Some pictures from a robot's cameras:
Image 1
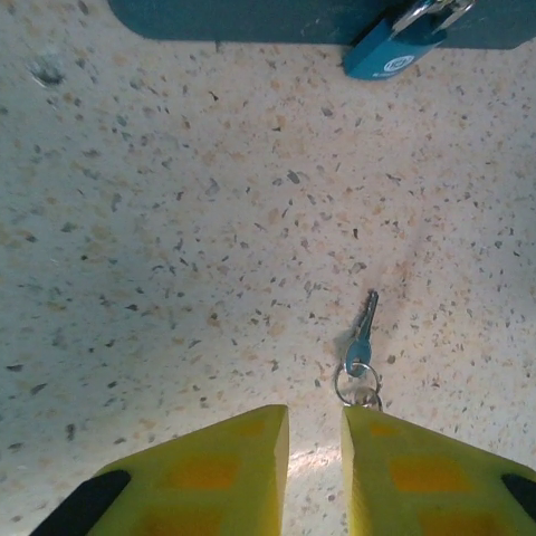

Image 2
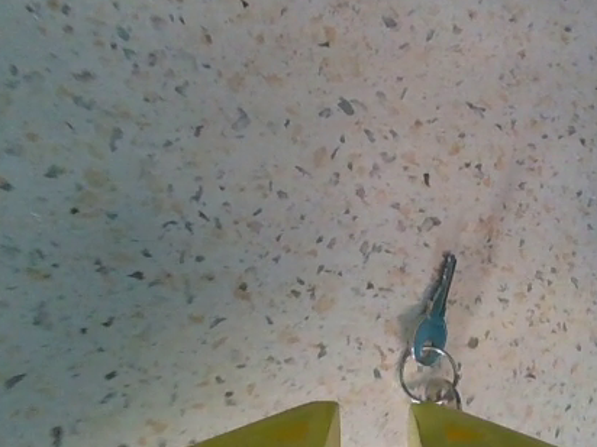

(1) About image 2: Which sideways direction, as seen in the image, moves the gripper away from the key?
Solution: Left
